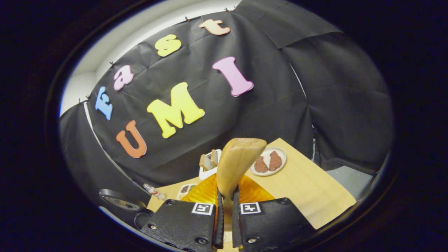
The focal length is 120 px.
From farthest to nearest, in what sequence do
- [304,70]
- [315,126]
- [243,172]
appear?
1. [315,126]
2. [304,70]
3. [243,172]

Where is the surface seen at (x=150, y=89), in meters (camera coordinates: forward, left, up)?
(0.632, 0.540, 0.308)

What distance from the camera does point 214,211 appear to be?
60 millimetres

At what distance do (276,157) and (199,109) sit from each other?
1.826ft

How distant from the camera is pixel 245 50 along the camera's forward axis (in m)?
0.617

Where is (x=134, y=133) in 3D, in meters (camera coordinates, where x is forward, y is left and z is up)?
(0.667, 0.713, -0.056)

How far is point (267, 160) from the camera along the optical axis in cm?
53.4

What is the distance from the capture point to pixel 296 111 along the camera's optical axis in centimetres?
74.0

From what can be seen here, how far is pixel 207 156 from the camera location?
22.72 inches

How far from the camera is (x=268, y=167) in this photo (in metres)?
0.478

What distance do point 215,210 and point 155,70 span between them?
36.19 inches

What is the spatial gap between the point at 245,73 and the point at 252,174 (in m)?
0.692

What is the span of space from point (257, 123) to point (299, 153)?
1.209 feet

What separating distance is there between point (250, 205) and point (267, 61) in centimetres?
89.7

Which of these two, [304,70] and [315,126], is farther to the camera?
[315,126]

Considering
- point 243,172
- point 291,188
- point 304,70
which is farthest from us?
point 304,70

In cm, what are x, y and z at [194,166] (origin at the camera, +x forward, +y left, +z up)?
(78.4, 23.5, -32.7)

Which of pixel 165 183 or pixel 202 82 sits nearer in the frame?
pixel 202 82

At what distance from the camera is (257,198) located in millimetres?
81

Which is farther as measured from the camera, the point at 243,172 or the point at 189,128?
the point at 189,128

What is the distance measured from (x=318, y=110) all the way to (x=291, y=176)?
2.089 feet

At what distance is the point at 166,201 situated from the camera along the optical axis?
0.202 ft

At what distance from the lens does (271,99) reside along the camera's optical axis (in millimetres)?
712
